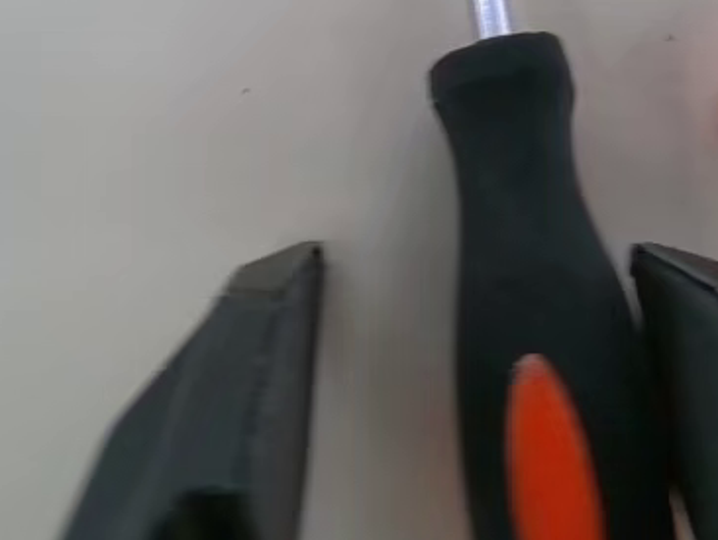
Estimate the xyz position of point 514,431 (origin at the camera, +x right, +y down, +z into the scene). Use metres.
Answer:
(0.017, 0.018, 0.086)

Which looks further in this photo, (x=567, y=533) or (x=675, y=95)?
(x=675, y=95)

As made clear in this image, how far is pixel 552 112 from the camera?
3.71 inches

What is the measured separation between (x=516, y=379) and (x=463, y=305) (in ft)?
0.04

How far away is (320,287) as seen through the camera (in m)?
0.10

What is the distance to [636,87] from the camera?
0.354 ft

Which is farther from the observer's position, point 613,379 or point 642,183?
point 642,183

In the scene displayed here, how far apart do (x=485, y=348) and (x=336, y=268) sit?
2.5 cm

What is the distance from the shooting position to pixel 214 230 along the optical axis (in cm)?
10.8

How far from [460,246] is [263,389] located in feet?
0.12

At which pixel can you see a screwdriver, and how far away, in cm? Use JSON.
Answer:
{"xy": [536, 346], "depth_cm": 8.7}

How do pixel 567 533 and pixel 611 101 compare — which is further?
pixel 611 101

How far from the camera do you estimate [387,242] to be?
0.349 feet

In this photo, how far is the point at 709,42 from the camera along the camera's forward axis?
0.355 ft

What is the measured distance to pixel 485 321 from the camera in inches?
3.63

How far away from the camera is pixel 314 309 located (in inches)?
4.00

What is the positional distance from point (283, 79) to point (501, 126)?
3.4 centimetres

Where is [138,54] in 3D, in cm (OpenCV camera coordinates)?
(-3.2, -3.1, 11.3)
